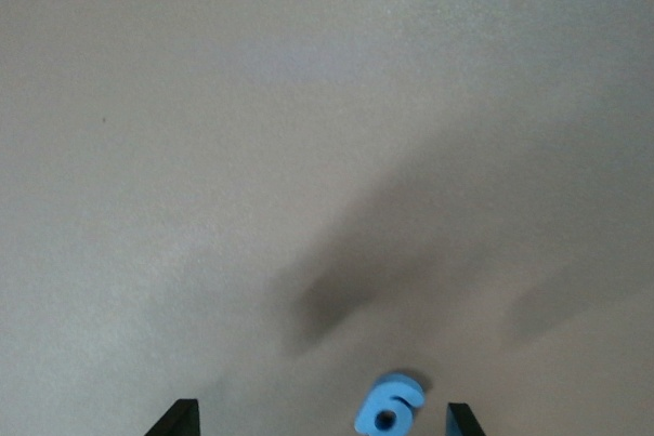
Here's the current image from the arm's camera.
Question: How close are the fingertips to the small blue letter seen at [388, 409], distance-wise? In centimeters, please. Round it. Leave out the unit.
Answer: 4

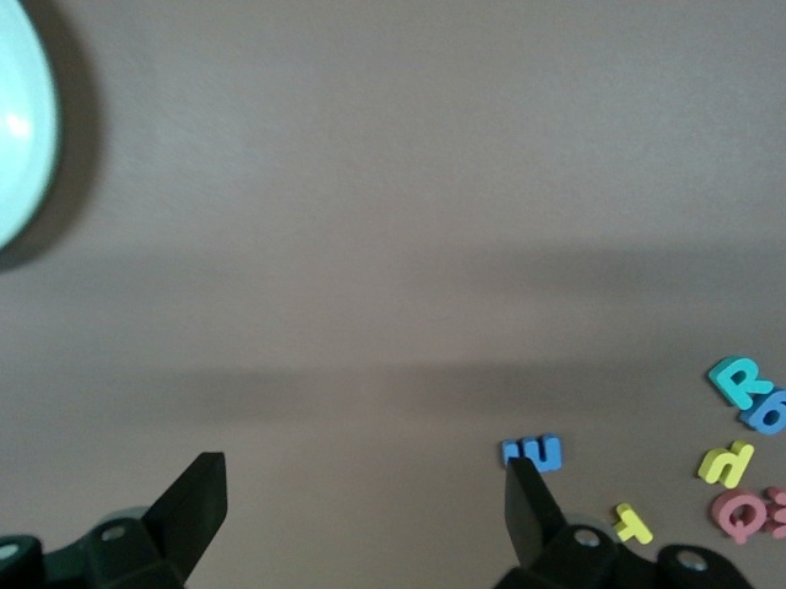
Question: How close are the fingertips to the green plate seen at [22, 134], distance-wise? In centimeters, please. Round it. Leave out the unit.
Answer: 28

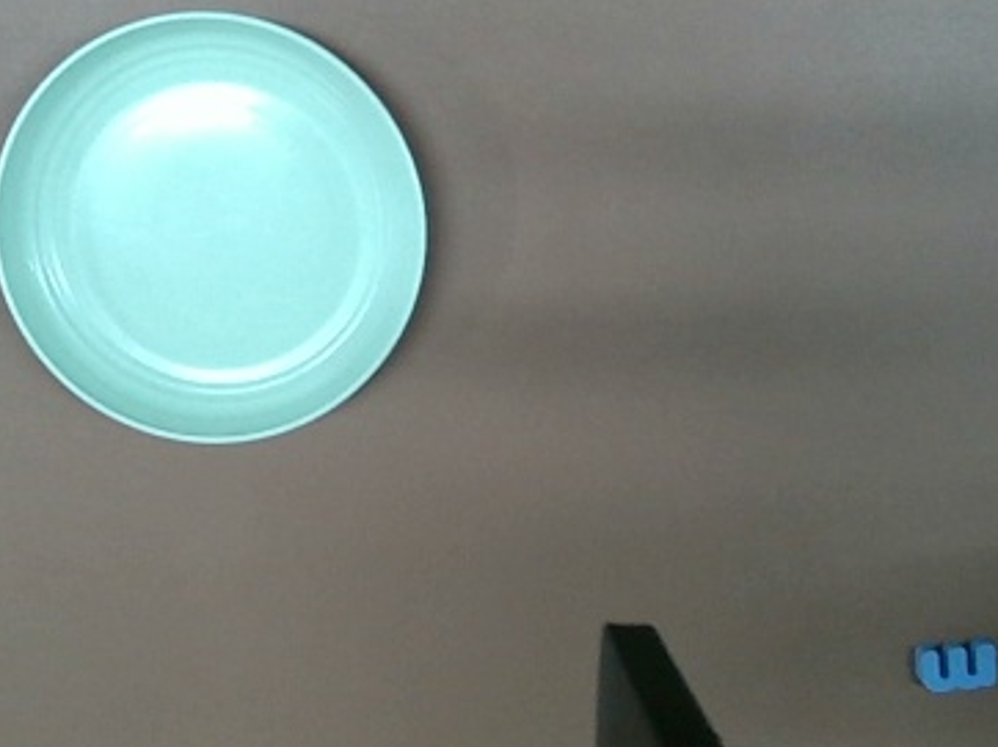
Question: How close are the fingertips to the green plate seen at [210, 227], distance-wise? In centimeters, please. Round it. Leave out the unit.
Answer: 36

